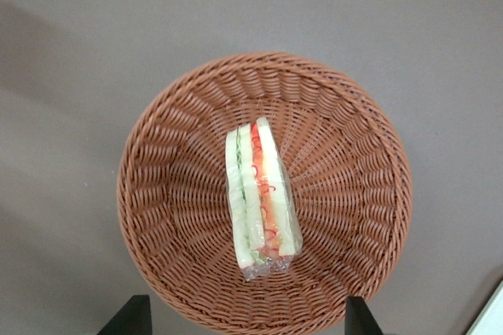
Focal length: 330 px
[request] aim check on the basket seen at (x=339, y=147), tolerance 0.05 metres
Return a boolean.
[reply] false
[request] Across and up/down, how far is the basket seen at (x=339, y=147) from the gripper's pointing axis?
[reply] The gripper should go 83 millimetres right and 70 millimetres up.
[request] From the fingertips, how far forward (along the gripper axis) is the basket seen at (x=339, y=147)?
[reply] The basket seen at (x=339, y=147): 206 millimetres.
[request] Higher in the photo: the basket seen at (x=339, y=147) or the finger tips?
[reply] In the photo, the basket seen at (x=339, y=147) appears higher than the finger tips.
